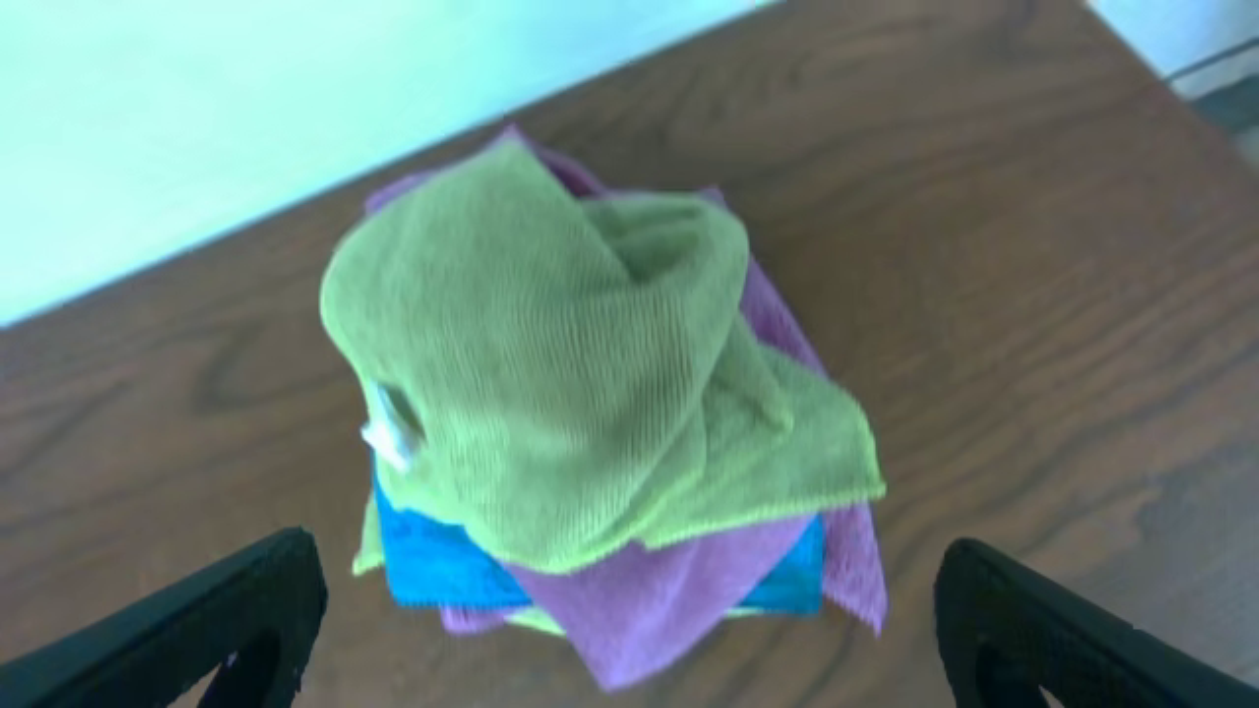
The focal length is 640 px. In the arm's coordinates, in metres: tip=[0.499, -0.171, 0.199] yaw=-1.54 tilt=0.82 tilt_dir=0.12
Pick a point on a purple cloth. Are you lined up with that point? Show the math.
Purple cloth: at (659, 590)
Where the gripper would land if it went straight down: (661, 600)
Error right in the image ≈ -0.001 m
Error up in the image ≈ 0.003 m
Image right, in the arm's axes = (cos(yaw), sin(yaw)) = (cos(-1.54), sin(-1.54)) = (0.031, -1.000)
Image up, in the arm's axes = (-sin(yaw), cos(yaw)) = (1.000, 0.031)
Move = error right * image right + error up * image up = -0.001 * (0.031, -1.000) + 0.003 * (1.000, 0.031) = (0.003, 0.001) m
New position = tip + move = (0.499, -0.171) + (0.003, 0.001) = (0.502, -0.170) m
Distance to move = sqrt(0.003^2 + 0.001^2) = 0.003 m
Lined up (within 0.02 m)? 0.003 < 0.02, so yes
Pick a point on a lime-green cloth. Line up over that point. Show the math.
Lime-green cloth: at (571, 354)
Where the gripper would land if it went straight down: (661, 600)
Error right in the image ≈ -0.023 m
Error up in the image ≈ 0.068 m
Image right, in the arm's axes = (cos(yaw), sin(yaw)) = (cos(-1.54), sin(-1.54)) = (0.031, -1.000)
Image up, in the arm's axes = (-sin(yaw), cos(yaw)) = (1.000, 0.031)
Move = error right * image right + error up * image up = -0.023 * (0.031, -1.000) + 0.068 * (1.000, 0.031) = (0.067, 0.025) m
New position = tip + move = (0.499, -0.171) + (0.067, 0.025) = (0.566, -0.146) m
Distance to move = sqrt(0.067^2 + 0.025^2) = 0.072 m
Already lined up (within 0.02 m)? 0.072 >= 0.02, so no
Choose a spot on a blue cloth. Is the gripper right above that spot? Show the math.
Blue cloth: at (437, 561)
Where the gripper would land if it went straight down: (661, 600)
Error right in the image ≈ -0.093 m
Error up in the image ≈ 0.015 m
Image right, in the arm's axes = (cos(yaw), sin(yaw)) = (cos(-1.54), sin(-1.54)) = (0.031, -1.000)
Image up, in the arm's axes = (-sin(yaw), cos(yaw)) = (1.000, 0.031)
Move = error right * image right + error up * image up = -0.093 * (0.031, -1.000) + 0.015 * (1.000, 0.031) = (0.012, 0.093) m
New position = tip + move = (0.499, -0.171) + (0.012, 0.093) = (0.511, -0.078) m
Distance to move = sqrt(0.012^2 + 0.093^2) = 0.094 m
Lined up (within 0.02 m)? 0.094 >= 0.02, so no
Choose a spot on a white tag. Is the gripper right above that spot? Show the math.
White tag: at (388, 423)
Where the gripper would land if it went straight down: (661, 600)
Error right in the image ≈ -0.098 m
Error up in the image ≈ 0.059 m
Image right, in the arm's axes = (cos(yaw), sin(yaw)) = (cos(-1.54), sin(-1.54)) = (0.031, -1.000)
Image up, in the arm's axes = (-sin(yaw), cos(yaw)) = (1.000, 0.031)
Move = error right * image right + error up * image up = -0.098 * (0.031, -1.000) + 0.059 * (1.000, 0.031) = (0.056, 0.100) m
New position = tip + move = (0.499, -0.171) + (0.056, 0.100) = (0.555, -0.071) m
Distance to move = sqrt(0.056^2 + 0.100^2) = 0.115 m
Lined up (within 0.02 m)? 0.115 >= 0.02, so no
